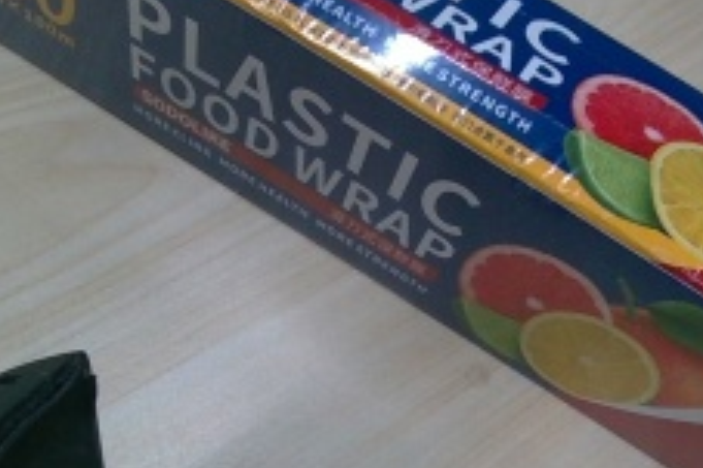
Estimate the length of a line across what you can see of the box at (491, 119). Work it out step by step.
Actual size ~ 7.0 cm
Edges: (390, 285), (559, 11)
Size in pixels = sqrt((559 - 390)**2 + (285 - 11)**2) = 322 px
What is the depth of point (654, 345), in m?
0.137
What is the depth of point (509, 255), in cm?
13.9
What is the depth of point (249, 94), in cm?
14.2
